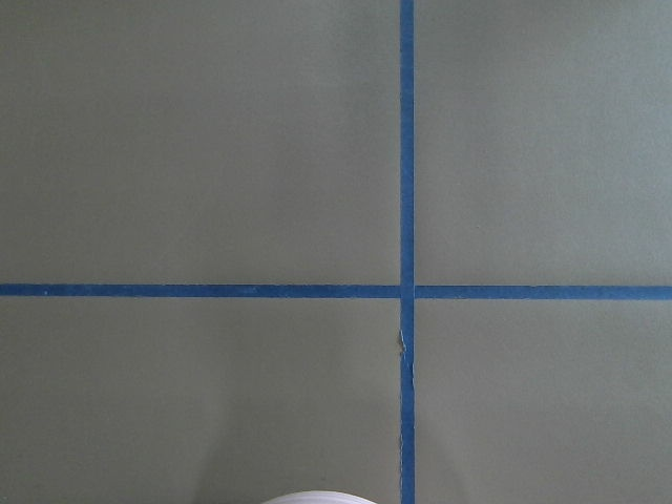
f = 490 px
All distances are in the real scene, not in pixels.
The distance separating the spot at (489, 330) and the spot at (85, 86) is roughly 37.6cm.
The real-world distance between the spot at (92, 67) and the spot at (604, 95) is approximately 40.4cm.
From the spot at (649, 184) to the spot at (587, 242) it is 6.2cm.
